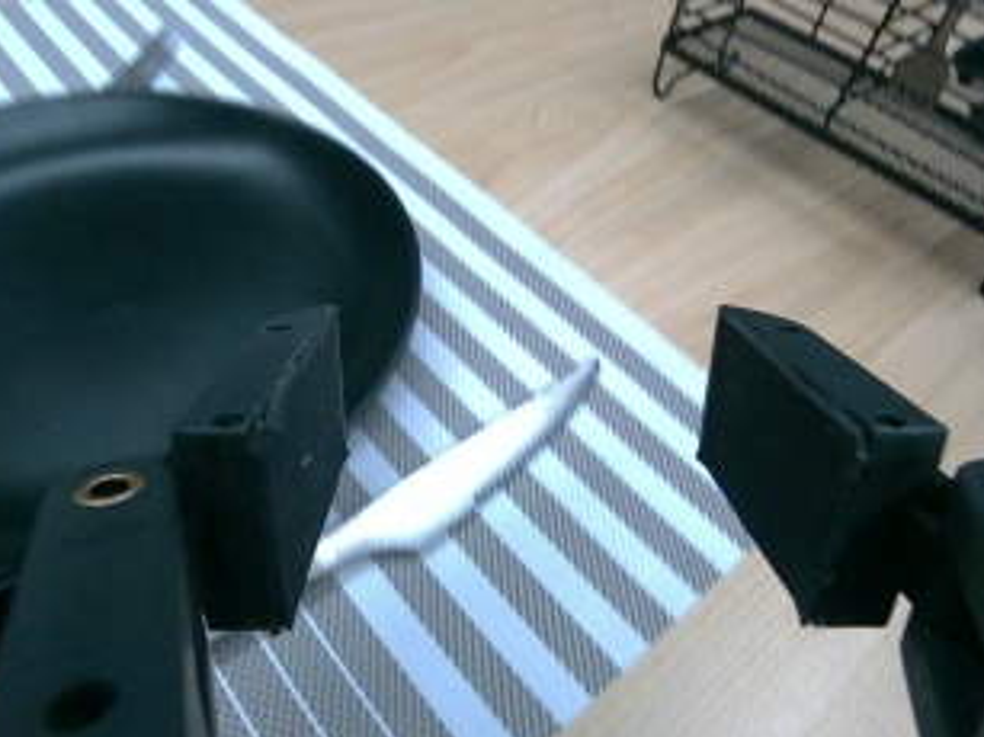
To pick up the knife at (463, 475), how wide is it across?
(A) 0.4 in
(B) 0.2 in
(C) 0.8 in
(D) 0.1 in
C
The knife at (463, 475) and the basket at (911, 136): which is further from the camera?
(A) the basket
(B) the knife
A
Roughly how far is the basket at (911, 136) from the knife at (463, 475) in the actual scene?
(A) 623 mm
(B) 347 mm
B
